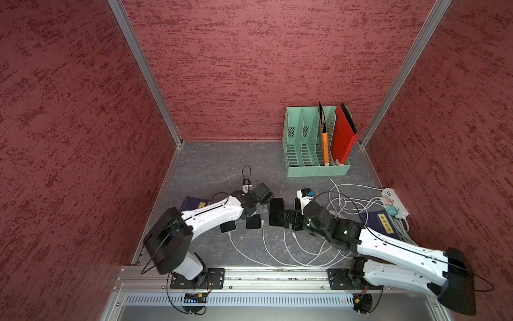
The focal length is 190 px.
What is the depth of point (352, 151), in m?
1.19
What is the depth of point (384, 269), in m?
0.59
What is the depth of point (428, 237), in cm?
79.5
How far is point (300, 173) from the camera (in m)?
1.04
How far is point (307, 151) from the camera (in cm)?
118.1
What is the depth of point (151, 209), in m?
0.99
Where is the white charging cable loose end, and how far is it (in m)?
(304, 249), 0.820 m
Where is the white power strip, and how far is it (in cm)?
(402, 212), 90.0 cm
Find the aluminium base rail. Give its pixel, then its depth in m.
(273, 297), 0.719 m
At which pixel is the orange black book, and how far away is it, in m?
(324, 144), 0.893 m
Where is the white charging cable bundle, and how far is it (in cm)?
(344, 199), 93.8 cm
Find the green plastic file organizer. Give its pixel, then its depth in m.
(303, 155), 1.155 m
